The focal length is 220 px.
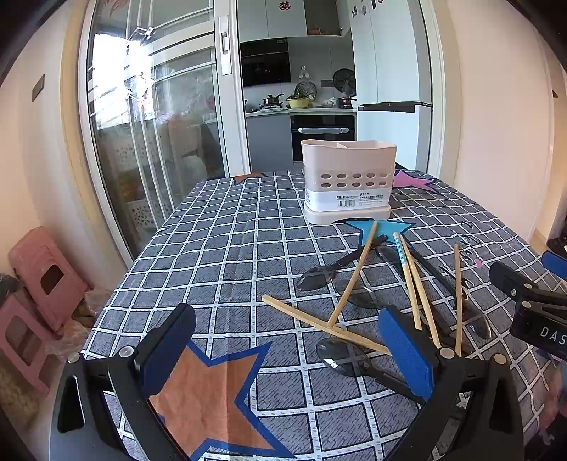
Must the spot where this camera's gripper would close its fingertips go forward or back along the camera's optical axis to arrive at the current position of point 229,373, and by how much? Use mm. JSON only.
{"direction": "forward", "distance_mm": 26}

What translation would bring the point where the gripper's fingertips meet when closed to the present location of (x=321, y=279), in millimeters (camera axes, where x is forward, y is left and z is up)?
(117, -42, -8)

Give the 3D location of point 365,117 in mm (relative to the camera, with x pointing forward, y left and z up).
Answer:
(1164, -504, 793)

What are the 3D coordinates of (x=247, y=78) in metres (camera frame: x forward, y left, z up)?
(1.874, 0.424, 1.794)

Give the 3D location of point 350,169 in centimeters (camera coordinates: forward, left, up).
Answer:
(30.8, -9.7, 11.1)

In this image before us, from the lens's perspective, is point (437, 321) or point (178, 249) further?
point (178, 249)

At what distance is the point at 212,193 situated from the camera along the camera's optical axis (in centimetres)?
55.0

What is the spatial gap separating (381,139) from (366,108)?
0.298 m

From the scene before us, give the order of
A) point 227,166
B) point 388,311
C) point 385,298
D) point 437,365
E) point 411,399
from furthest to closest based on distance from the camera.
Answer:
point 227,166, point 385,298, point 411,399, point 388,311, point 437,365

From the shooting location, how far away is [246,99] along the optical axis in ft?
6.610

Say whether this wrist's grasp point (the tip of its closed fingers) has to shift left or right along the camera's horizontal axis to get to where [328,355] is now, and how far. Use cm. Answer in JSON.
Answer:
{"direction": "right", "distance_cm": 3.7}

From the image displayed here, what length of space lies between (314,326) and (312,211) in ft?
0.679

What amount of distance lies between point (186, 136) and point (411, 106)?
2.711ft

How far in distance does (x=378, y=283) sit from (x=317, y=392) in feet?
0.467

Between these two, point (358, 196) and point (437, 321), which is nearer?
point (437, 321)

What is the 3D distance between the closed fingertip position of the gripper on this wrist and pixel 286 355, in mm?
74

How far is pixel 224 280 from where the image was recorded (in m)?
0.257

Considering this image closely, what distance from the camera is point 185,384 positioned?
0.144m

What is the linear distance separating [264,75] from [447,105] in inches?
84.22

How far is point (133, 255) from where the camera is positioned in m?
0.888

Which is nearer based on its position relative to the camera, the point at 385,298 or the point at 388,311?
the point at 388,311

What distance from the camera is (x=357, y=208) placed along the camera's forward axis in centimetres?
34.7

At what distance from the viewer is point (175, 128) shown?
0.604 meters

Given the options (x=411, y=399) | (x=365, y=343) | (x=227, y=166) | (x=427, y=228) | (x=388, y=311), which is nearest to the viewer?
(x=388, y=311)

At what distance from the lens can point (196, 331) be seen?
0.195 meters

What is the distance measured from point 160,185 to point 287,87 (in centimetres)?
202.7

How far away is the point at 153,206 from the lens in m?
0.721
